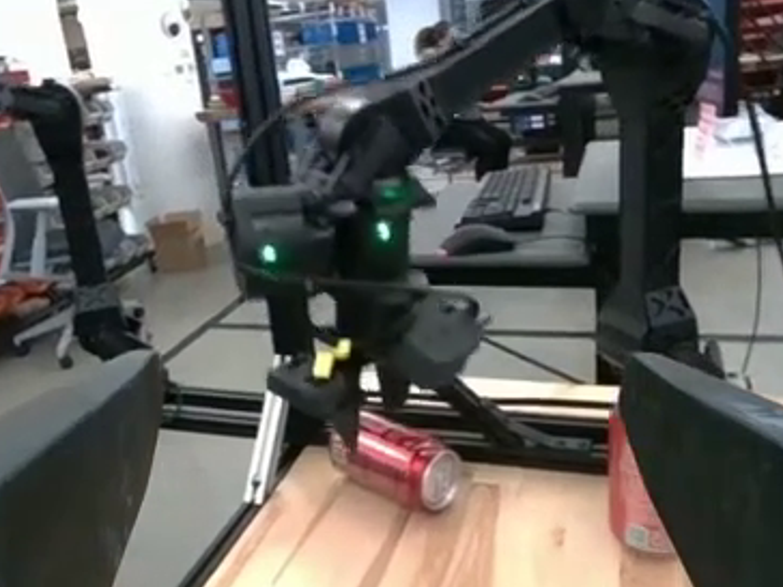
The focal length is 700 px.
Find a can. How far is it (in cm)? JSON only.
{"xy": [399, 463], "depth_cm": 60.9}
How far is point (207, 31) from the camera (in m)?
4.229
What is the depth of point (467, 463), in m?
0.706
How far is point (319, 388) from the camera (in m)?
0.536
